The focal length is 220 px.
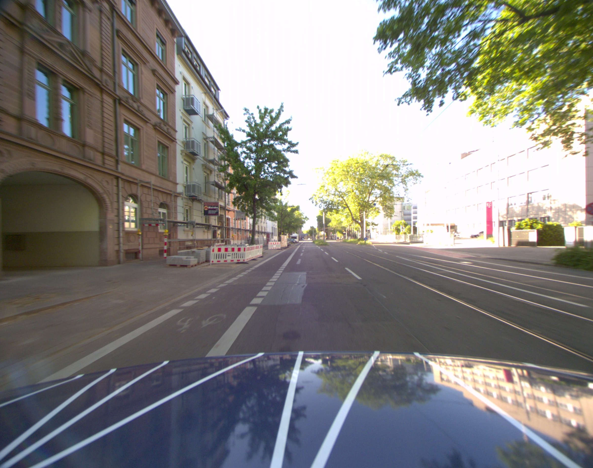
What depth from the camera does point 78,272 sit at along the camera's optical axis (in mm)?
9441

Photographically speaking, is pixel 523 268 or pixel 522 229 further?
pixel 522 229

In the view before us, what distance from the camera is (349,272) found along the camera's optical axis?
31.1 feet

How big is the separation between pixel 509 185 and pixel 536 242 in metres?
38.0

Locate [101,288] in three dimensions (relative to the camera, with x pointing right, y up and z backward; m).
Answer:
(-6.22, -1.74, -7.31)

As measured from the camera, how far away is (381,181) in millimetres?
50483

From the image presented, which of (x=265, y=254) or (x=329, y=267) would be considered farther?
(x=265, y=254)

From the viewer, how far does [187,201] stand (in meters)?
17.9

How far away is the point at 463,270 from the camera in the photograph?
29.2 feet

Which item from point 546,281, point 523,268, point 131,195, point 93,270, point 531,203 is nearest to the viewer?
point 546,281

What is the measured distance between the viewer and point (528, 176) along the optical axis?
45.8 metres

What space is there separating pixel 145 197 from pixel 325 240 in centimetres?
3411

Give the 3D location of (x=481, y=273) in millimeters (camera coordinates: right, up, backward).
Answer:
(7092, -1507, -8353)

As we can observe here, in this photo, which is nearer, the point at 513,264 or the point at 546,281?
the point at 546,281

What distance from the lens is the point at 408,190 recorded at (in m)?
48.9

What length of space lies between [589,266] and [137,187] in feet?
70.4

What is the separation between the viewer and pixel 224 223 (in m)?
25.4

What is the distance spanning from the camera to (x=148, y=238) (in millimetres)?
13569

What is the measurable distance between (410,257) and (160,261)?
16.0 metres

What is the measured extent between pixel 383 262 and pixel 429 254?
6.38 meters

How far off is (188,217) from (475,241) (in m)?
37.8

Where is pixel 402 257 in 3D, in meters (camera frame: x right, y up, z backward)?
(7.13, -1.55, -14.71)

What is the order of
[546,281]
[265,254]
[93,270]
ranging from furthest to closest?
[265,254] → [93,270] → [546,281]
